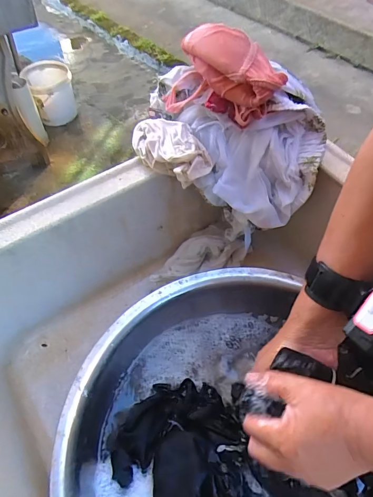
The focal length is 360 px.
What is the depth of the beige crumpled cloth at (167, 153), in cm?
45.1
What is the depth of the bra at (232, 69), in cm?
42.3
